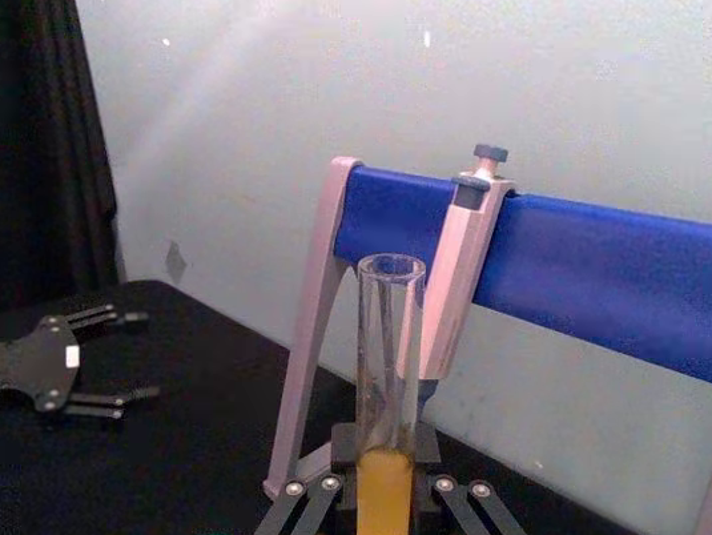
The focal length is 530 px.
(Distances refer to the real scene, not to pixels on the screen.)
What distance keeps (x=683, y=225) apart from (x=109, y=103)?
879 millimetres

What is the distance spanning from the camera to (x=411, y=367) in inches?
5.06

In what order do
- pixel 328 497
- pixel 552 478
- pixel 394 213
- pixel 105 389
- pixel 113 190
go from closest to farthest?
pixel 328 497 → pixel 394 213 → pixel 552 478 → pixel 105 389 → pixel 113 190

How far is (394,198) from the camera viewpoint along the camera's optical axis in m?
0.354

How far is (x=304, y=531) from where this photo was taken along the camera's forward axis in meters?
0.118

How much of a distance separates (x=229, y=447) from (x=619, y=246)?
0.384 m

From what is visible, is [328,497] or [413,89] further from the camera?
[413,89]

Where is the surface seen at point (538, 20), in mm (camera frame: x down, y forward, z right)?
(-174, 367, 128)

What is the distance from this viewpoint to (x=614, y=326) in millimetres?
256

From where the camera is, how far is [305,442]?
0.502 m

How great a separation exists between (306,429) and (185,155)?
43.8 centimetres

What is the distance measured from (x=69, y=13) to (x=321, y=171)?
0.611m

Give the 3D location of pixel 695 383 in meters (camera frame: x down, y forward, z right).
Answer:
(0.079, 0.352, 0.231)

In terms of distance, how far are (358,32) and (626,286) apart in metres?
0.346

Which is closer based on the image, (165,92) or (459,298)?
(459,298)

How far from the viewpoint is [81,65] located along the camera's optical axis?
0.878m

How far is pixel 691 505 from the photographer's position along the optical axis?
371 millimetres

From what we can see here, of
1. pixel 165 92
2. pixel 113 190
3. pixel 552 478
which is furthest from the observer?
pixel 113 190

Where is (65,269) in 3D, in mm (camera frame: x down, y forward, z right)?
(4, 959, -533)

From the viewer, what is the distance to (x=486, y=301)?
0.992 ft

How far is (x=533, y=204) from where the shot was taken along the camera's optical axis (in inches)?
11.35

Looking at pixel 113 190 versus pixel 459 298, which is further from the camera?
pixel 113 190

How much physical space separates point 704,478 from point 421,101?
358mm
